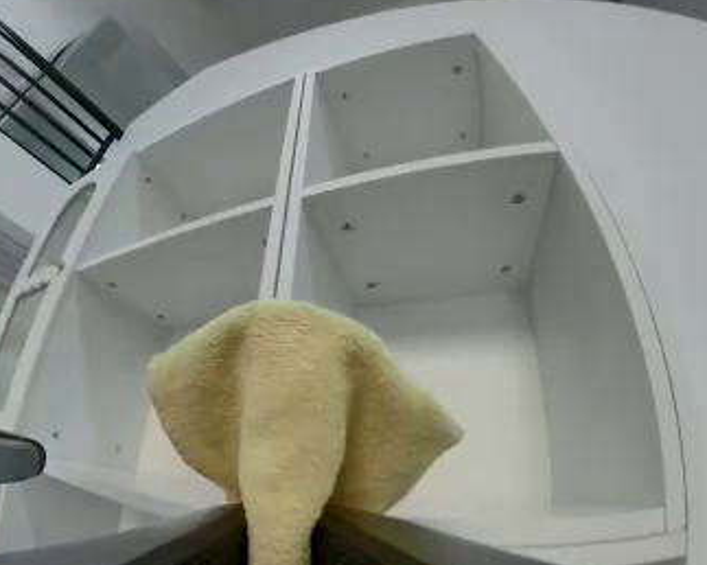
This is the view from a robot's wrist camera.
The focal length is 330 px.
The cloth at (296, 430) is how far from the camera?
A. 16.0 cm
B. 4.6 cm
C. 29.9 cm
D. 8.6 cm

D.

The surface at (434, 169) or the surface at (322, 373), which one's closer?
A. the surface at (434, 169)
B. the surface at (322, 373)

B.

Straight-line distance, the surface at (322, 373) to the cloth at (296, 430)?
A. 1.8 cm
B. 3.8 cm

A.

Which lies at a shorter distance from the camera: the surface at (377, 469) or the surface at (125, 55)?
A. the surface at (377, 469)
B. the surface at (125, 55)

A.

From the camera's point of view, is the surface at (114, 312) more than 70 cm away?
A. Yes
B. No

B.

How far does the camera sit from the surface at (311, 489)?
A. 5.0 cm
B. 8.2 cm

B.

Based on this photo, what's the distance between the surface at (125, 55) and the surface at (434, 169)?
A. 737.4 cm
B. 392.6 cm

B.

